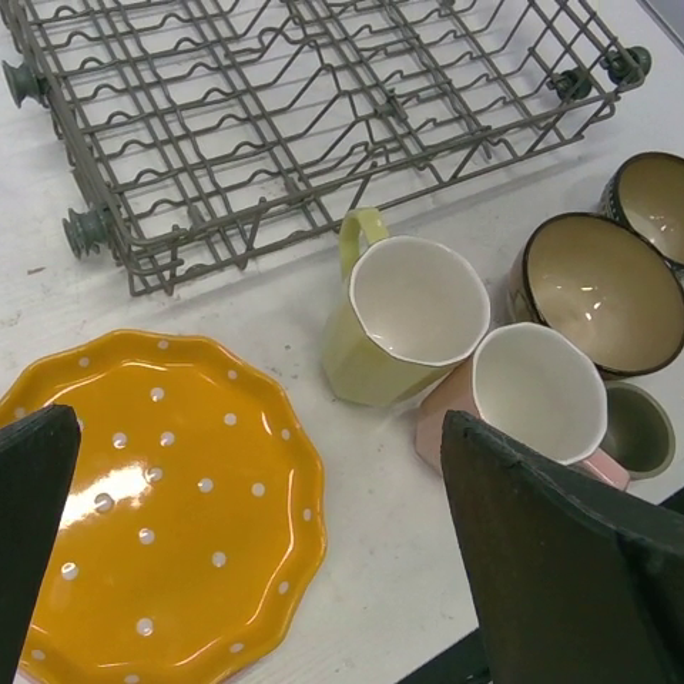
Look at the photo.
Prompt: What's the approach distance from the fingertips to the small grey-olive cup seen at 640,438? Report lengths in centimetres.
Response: 14.6cm more.

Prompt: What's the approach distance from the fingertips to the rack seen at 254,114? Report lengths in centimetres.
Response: 40.1cm more.

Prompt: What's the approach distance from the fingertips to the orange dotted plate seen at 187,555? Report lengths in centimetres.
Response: 4.3cm more.

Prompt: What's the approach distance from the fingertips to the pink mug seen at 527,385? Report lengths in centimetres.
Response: 13.6cm more.

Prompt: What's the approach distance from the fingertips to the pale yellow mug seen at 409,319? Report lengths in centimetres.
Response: 17.1cm more.

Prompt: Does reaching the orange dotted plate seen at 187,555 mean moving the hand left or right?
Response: For the orange dotted plate seen at 187,555, it's left.

